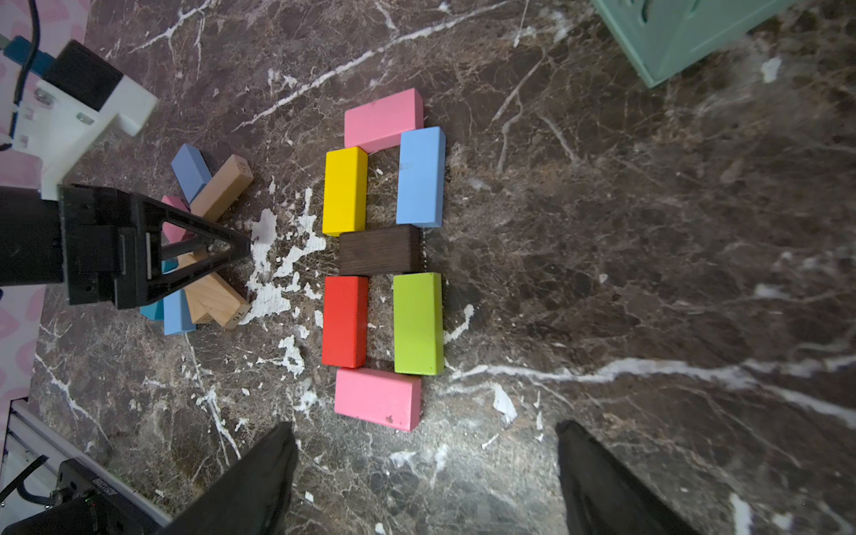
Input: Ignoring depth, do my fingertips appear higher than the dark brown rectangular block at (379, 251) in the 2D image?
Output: no
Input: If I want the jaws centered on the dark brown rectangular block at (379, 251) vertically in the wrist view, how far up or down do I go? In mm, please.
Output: up by 5
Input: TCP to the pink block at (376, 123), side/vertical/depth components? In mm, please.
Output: left by 38, up by 78, forward by 176
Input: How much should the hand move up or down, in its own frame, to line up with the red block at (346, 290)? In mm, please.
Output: down by 23
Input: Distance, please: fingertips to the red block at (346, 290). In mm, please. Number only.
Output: 139
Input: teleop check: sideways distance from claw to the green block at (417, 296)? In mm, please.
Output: left by 6
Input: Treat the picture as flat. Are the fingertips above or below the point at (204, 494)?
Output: above
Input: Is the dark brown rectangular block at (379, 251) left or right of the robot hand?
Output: left
